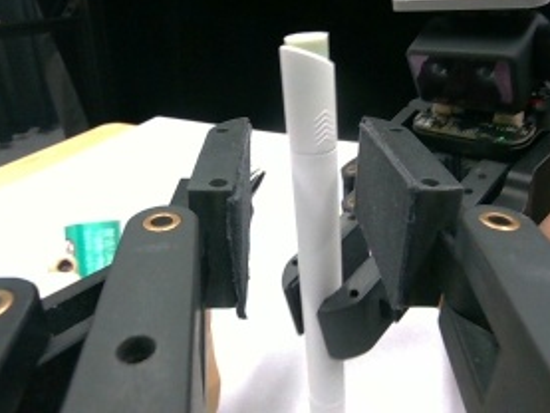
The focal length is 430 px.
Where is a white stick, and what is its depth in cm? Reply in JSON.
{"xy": [306, 68], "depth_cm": 10.4}
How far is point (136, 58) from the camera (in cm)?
138.2
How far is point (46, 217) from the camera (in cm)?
39.6
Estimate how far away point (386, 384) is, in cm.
23.4
